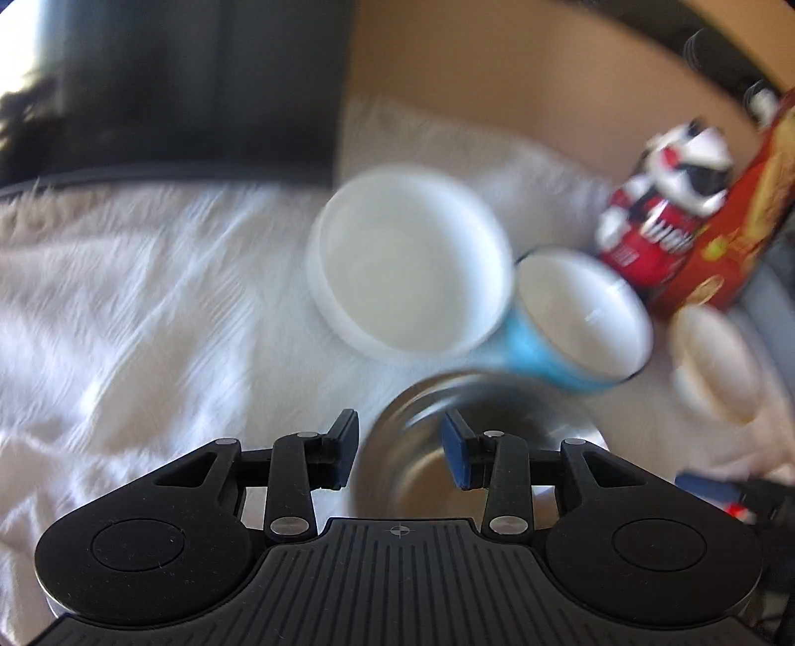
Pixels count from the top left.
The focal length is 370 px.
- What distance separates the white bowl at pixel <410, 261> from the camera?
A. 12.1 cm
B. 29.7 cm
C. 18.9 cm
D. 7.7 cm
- B.
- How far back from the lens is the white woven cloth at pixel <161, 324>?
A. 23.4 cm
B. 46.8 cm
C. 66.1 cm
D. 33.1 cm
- A.
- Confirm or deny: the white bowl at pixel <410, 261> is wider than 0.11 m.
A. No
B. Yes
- B.
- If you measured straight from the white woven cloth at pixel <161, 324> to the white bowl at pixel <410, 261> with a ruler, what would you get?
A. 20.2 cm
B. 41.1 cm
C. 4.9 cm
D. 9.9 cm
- A.
